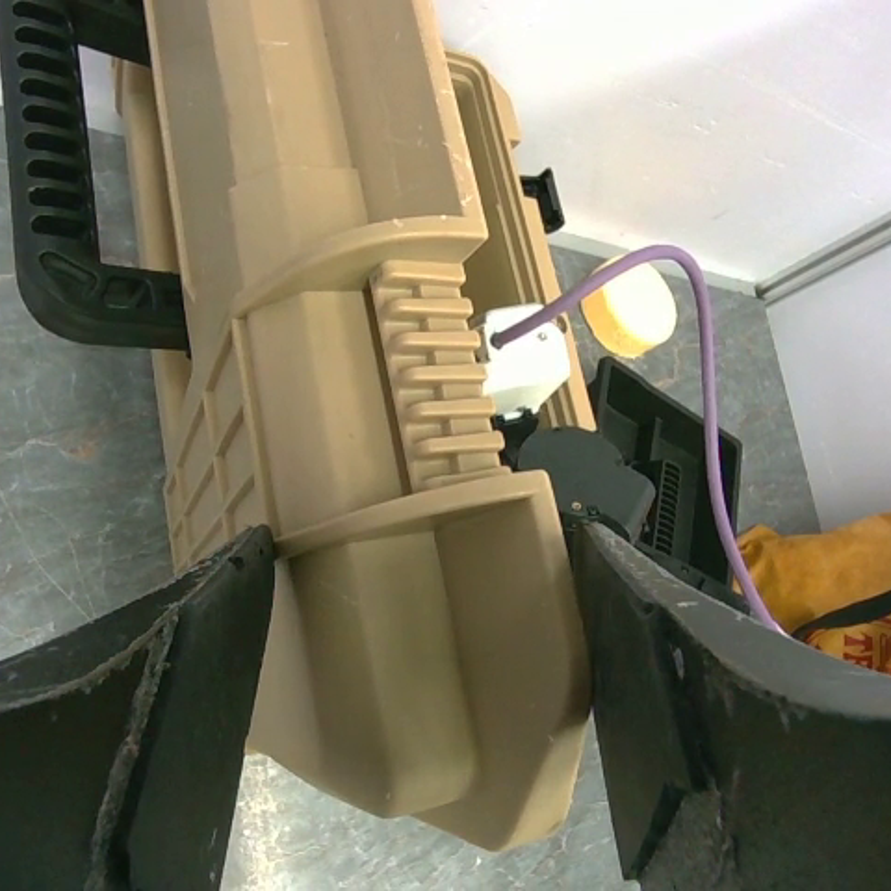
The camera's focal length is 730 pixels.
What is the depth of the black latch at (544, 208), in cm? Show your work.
Real span ≈ 4.7 cm
Endpoints: (536, 177), (550, 231)
Apparent span = √((550 - 536)² + (231 - 177)²) = 56 px
Depth = focal length × real span / apparent span = 730 × 4.7 / 56 = 61.3 cm
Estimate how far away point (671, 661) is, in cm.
9.0
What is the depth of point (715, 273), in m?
0.963
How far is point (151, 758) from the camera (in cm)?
8.5
